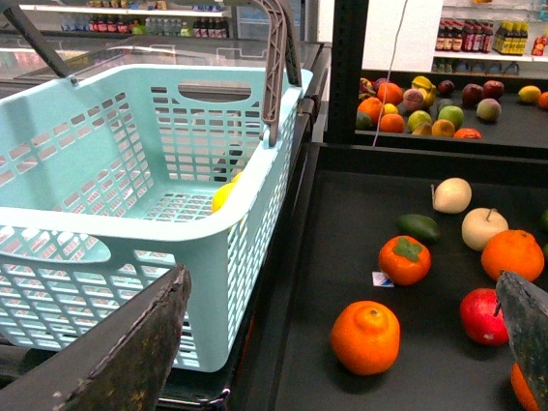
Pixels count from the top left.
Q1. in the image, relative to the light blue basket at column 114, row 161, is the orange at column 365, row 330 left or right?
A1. right

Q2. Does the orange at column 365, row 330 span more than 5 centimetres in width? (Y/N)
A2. Y

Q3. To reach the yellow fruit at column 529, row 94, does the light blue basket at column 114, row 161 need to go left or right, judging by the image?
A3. right

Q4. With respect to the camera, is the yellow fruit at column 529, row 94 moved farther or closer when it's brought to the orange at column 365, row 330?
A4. closer

